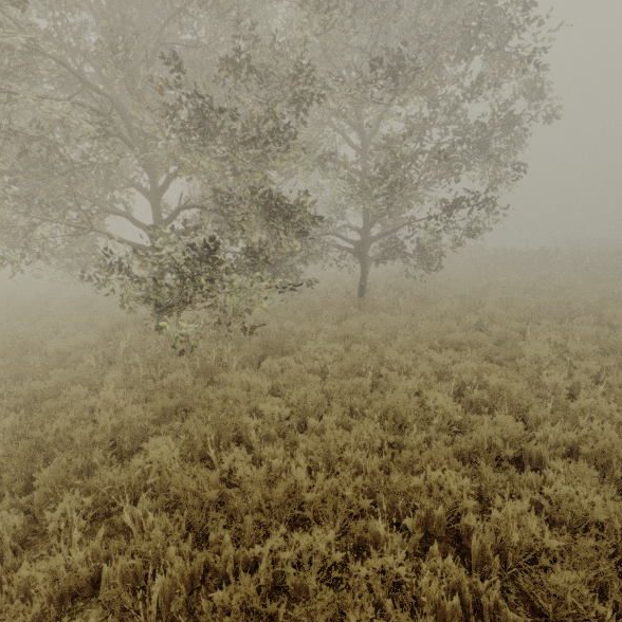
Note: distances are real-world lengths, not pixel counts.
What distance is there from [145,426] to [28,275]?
85.6ft

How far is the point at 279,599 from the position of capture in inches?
121

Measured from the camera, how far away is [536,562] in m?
3.47

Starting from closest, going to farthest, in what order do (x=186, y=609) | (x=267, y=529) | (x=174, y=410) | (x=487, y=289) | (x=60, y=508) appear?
(x=186, y=609) → (x=267, y=529) → (x=60, y=508) → (x=174, y=410) → (x=487, y=289)

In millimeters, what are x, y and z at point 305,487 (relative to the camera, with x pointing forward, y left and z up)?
(4004, 72, -2063)

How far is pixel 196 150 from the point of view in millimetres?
7088

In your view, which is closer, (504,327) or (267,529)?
(267,529)

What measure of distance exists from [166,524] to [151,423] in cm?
248

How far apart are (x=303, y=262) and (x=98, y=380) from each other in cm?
656

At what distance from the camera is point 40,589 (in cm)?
290

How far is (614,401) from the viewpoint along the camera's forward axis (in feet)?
19.7

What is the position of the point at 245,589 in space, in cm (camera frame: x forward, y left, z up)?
(279, 53, -227)

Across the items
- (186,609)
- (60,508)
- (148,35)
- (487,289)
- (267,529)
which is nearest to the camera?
(186,609)

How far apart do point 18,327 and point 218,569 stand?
11026 mm

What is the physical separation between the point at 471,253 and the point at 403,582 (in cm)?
2865

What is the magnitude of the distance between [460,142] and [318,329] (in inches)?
294

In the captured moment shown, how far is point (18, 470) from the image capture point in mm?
4239

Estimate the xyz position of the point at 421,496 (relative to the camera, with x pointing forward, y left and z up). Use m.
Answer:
(3.75, -1.20, -2.02)

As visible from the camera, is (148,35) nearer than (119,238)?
No

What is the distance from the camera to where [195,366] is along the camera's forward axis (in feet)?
24.9

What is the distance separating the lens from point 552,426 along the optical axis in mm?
5154

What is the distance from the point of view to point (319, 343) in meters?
8.85

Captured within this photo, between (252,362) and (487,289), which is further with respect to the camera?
(487,289)
